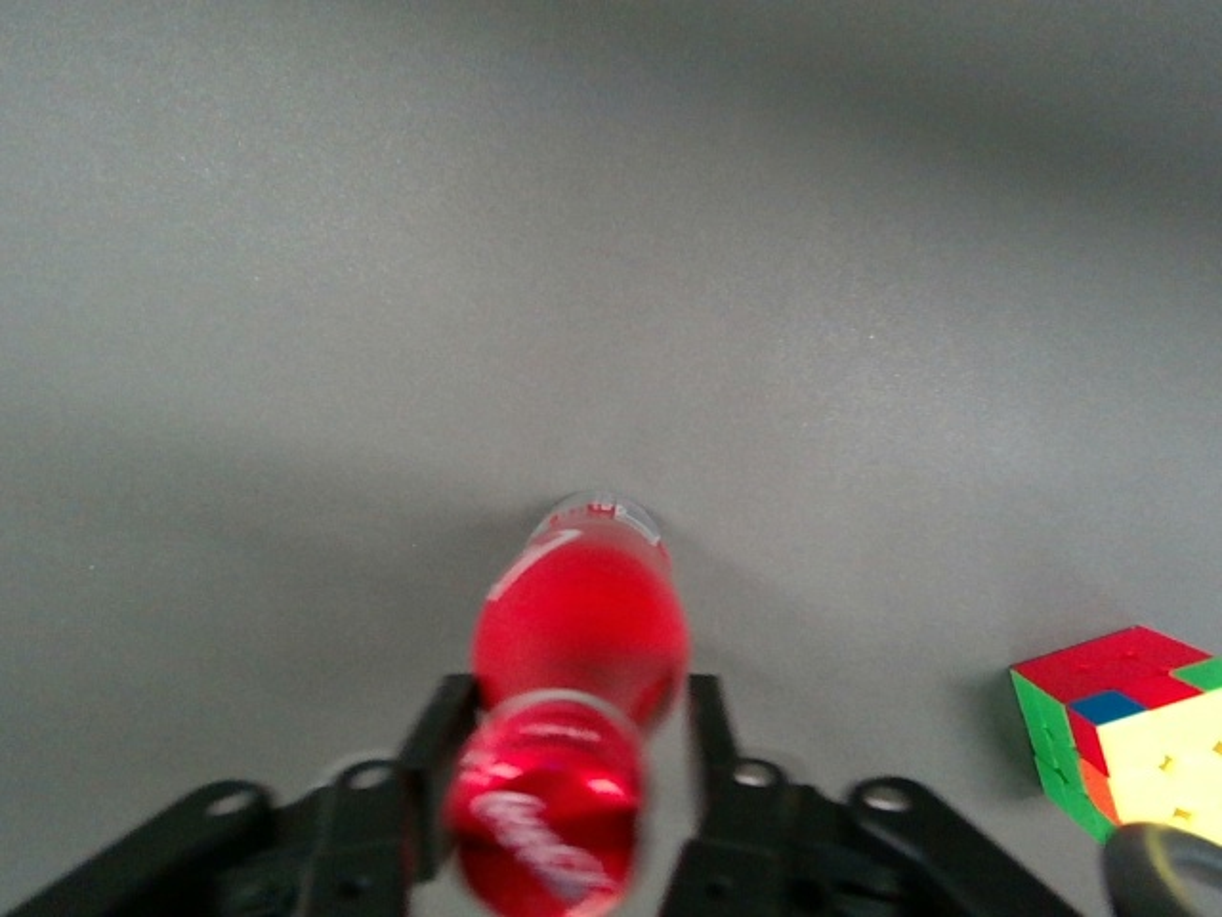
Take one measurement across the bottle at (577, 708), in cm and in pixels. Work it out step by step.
Real size ≈ 3.5 cm
Edge pixels: (482, 692), (657, 722)
Size in the image = √((657 - 482)² + (722 - 692)²) = 178 px
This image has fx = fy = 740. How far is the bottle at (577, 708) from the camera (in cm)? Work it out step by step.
Depth = focal length × real size / size in the image = 740 × 3.5 / 178 = 14.6 cm
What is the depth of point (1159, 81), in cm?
27.9
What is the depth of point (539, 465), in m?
0.286
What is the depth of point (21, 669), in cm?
28.8
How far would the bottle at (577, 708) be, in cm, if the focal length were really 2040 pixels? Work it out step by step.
Depth = focal length × real size / size in the image = 2040 × 3.5 / 178 = 40.1 cm
